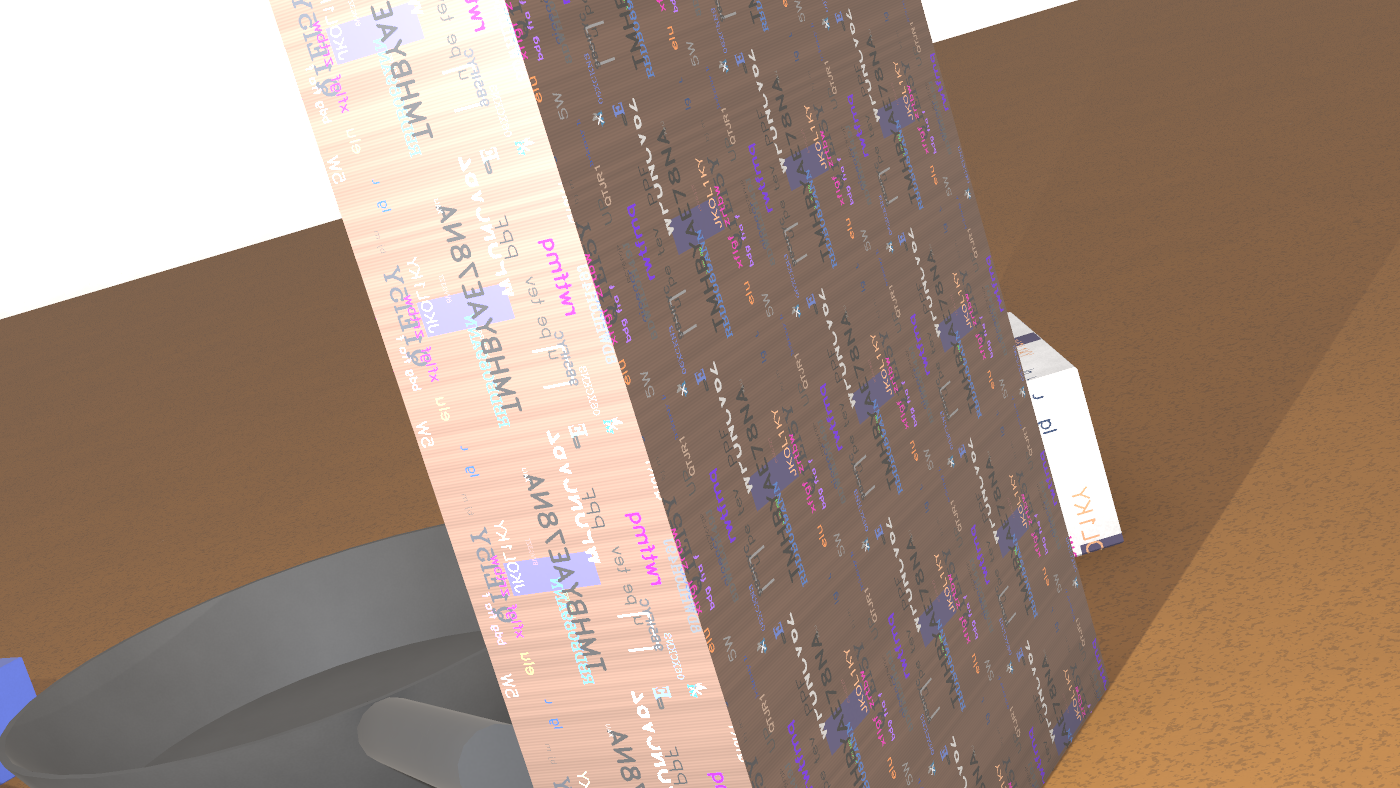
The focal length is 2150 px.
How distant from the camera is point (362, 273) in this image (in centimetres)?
46.2

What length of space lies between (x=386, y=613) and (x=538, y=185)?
19.95 inches

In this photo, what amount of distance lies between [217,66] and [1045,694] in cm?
308.6

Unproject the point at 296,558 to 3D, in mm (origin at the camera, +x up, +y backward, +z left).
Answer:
(-88, -1151, 216)

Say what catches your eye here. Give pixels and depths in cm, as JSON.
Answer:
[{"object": "pan", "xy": [286, 681], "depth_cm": 90.2}]

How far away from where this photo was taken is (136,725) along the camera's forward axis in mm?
860

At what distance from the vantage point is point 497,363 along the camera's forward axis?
0.453 m

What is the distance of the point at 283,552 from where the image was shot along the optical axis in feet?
3.856

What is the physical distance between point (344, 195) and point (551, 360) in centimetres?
5.8

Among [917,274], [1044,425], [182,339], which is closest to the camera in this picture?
[917,274]

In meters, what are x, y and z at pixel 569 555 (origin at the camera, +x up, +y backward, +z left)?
(-0.035, -0.460, 0.028)

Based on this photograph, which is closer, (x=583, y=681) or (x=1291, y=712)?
(x=583, y=681)

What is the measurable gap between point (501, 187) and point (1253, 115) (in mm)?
1321

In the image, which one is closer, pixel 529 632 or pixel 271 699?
pixel 529 632

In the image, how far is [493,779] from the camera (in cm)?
53.9

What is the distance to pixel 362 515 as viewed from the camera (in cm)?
120.8

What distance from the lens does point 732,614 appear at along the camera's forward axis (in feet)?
1.517

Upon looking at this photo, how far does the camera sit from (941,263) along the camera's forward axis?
0.588 m
